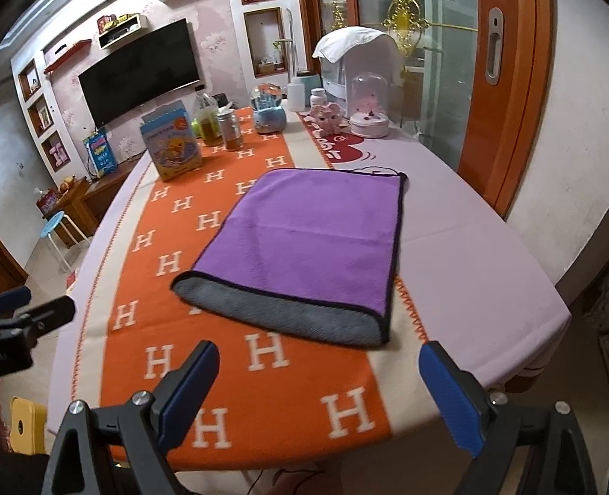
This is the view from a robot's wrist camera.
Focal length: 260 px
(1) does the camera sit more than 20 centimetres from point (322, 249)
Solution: Yes
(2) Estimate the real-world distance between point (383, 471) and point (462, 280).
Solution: 80.3 centimetres
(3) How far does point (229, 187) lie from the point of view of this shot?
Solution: 52.5 centimetres
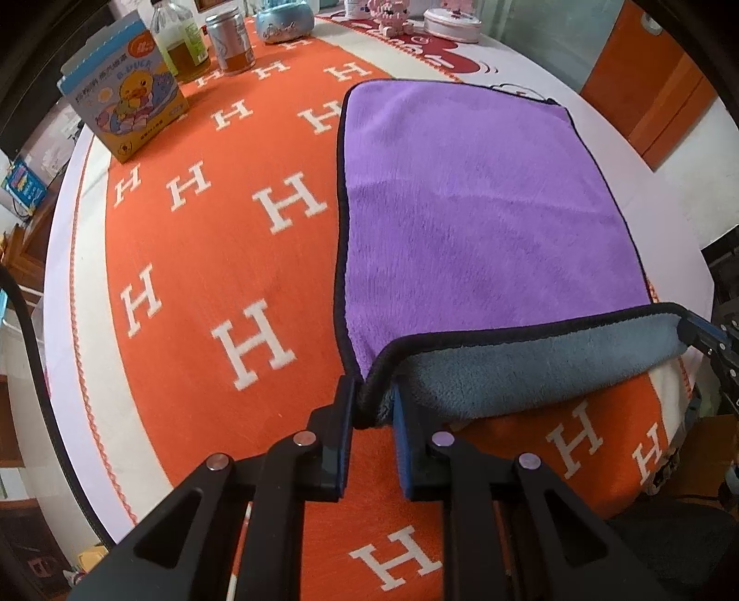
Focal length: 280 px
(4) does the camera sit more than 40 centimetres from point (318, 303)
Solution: No
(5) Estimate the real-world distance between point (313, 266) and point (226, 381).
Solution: 9.4 centimetres
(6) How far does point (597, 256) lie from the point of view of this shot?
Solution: 17.8 centimetres
